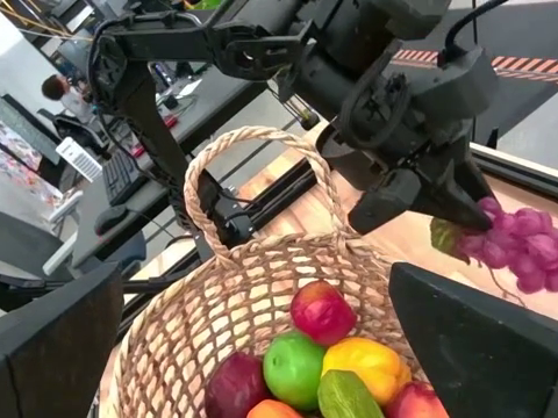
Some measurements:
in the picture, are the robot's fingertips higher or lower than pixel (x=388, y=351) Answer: Higher.
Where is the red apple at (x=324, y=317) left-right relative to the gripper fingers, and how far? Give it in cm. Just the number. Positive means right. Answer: +8.5
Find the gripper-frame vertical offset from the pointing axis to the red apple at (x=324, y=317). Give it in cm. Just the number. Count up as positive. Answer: -17.0
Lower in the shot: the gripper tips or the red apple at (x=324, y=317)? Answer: The red apple at (x=324, y=317).
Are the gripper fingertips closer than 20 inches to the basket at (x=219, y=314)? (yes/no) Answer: Yes.
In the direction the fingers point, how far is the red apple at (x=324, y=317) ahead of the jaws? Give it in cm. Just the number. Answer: 21.1
